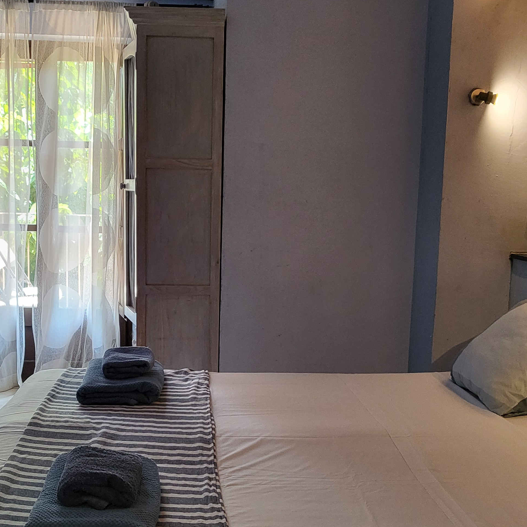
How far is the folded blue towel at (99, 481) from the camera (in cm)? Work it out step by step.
Edges: (60, 478), (141, 478)
Actual span: about 18.6 cm
Span in the image = 141 - 60 = 81 px
Focal length: about 820 px
Distance = focal length * actual span / span in the image = 820 * 18.6 / 81 = 188.3 cm
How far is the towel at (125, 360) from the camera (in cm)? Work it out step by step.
Edges: (102, 363), (155, 360)
Actual span: about 18.6 cm
Span in the image = sqrt((155 - 102)^2 + (363 - 360)^2) = 53 px
Distance = focal length * actual span / span in the image = 820 * 18.6 / 53 = 287.8 cm
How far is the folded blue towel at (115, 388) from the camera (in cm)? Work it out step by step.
Edges: (82, 380), (164, 380)
Actual span: about 30.2 cm
Span in the image = 164 - 82 = 82 px
Distance = focal length * actual span / span in the image = 820 * 30.2 / 82 = 302.0 cm
